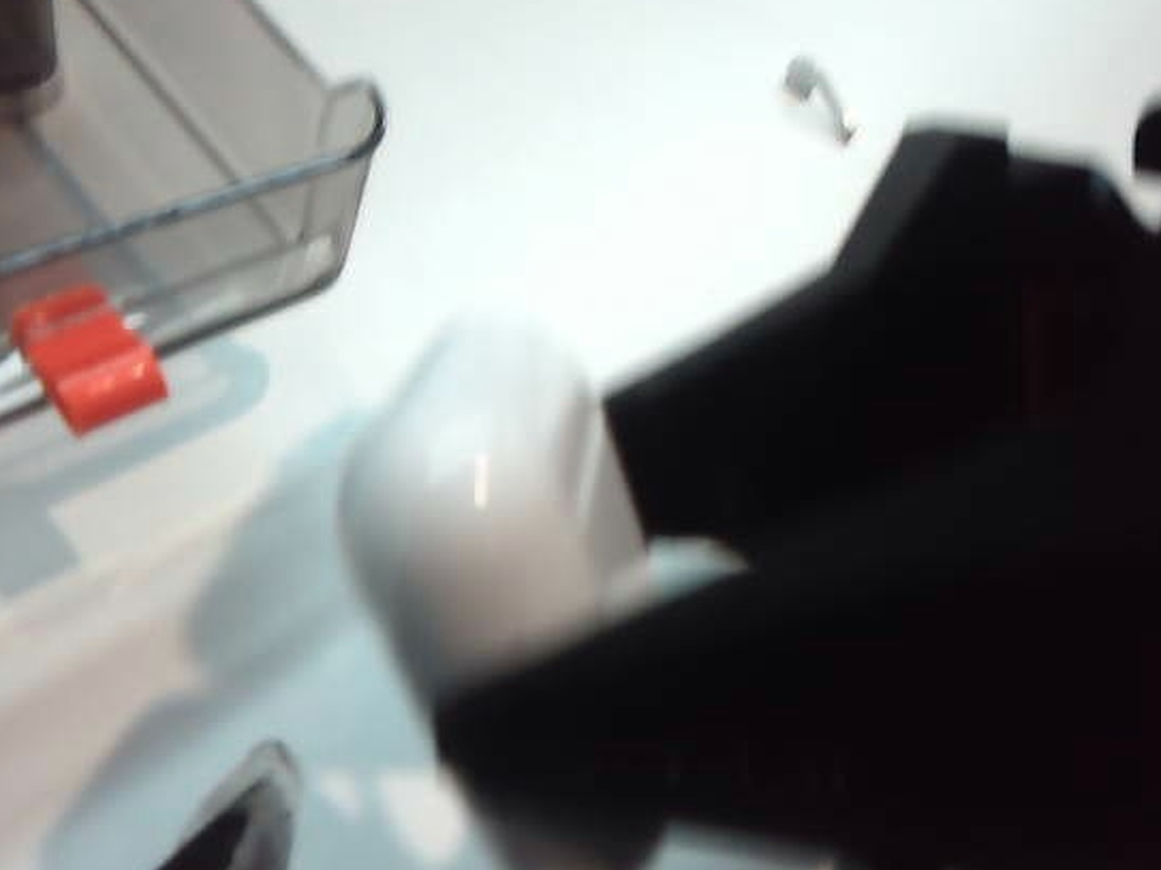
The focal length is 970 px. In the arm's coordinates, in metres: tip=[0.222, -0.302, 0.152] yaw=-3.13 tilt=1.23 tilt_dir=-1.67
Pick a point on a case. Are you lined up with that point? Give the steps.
Case: pixel (490, 522)
Where the gripper would land, going straight down: (552, 806)
Gap right in the image ~ -0.014 m
Gap up in the image ~ 0.011 m
Image right, in the arm's axes = (cos(yaw), sin(yaw)) = (cos(-3.13), sin(-3.13)) = (-1.000, -0.012)
Image up, in the arm's axes = (-sin(yaw), cos(yaw)) = (0.012, -1.000)
Move = gap right * image right + gap up * image up = -0.014 * (-1.000, -0.012) + 0.011 * (0.012, -1.000) = (0.014, -0.011) m
New position = tip + move = (0.222, -0.302) + (0.014, -0.011) = (0.236, -0.313) m
Length of the move = sqrt(0.014**2 + (-0.011)**2) = 0.018 m
Lined up (within 0.02 m)? 0.018 < 0.02, so yes
